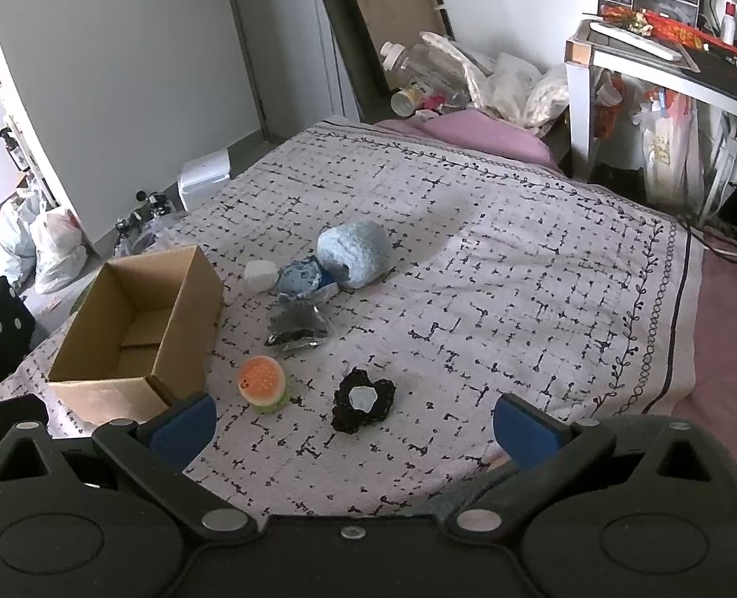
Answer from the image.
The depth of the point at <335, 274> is 52 cm.
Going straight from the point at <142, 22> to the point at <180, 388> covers 143 cm.
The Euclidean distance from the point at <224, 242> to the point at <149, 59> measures 114 cm.
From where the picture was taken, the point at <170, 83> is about 136 cm away.
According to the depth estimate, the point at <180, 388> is 40 cm from the camera.
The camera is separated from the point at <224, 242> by 63 cm.
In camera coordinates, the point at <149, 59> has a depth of 124 cm.
